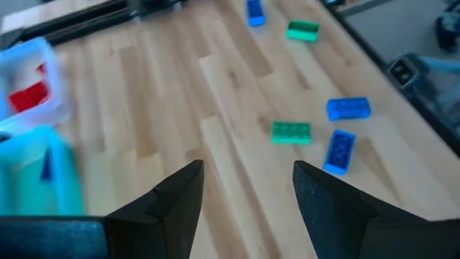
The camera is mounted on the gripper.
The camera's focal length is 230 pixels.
- Could you tell me the width of the green block at 290,132? Report lengths in centimeters. Tell me briefly.
- Close to 3.5 cm.
- How long is the green block at 290,132 from one end to the other? Report lengths in centimeters. Tell me briefly.
- My estimate is 6.2 cm.
- I want to know how far the dark blue block at 256,17 is from the camera. Report lengths in centimeters. Tell me briefly.
- Looks like 50.8 cm.
- Report the depth value at the green block at 290,132. Report lengths in centimeters. Tell me briefly.
- 38.6 cm from the camera.
